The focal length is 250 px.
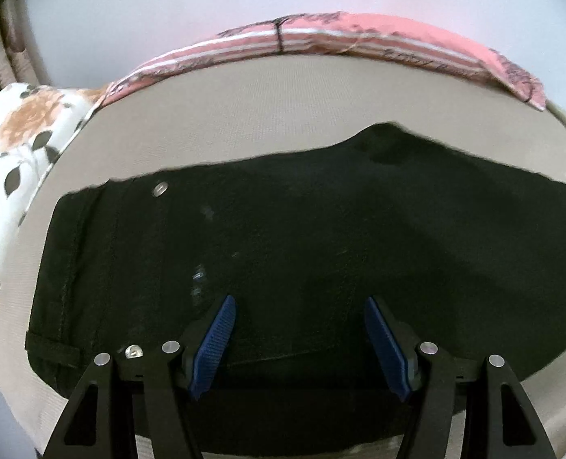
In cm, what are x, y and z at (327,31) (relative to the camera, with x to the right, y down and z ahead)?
(6.7, -32.6, 31.0)

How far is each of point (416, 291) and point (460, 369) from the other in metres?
0.069

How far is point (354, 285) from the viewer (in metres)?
0.129

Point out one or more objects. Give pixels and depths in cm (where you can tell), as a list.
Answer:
- beige bed (257, 112): 26.7 cm
- metal button (159, 190): 16.2 cm
- pink striped pillow (379, 35): 30.0 cm
- floral pillow (9, 140)

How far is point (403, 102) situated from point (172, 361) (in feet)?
1.138

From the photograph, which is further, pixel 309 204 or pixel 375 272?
pixel 309 204

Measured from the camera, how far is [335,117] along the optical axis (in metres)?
0.250

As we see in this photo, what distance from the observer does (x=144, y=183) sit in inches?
6.51

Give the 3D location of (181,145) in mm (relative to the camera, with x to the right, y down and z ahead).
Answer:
(-113, -93, 250)

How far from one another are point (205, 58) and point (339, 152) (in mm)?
348

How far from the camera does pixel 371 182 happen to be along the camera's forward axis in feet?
0.541

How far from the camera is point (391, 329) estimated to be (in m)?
0.083

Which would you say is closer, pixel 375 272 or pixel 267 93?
pixel 375 272

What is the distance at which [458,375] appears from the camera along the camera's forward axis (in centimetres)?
5.7

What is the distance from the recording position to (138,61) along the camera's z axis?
488mm

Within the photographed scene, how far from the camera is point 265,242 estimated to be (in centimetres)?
14.3

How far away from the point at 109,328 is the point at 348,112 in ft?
0.974

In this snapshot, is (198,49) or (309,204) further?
(198,49)
